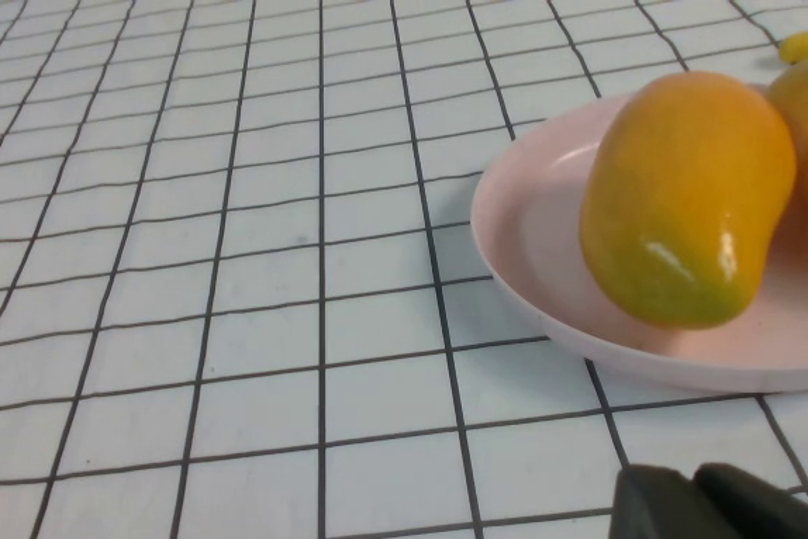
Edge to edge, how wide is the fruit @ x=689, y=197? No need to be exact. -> I'd say 0.06 meters.
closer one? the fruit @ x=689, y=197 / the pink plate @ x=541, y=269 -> the fruit
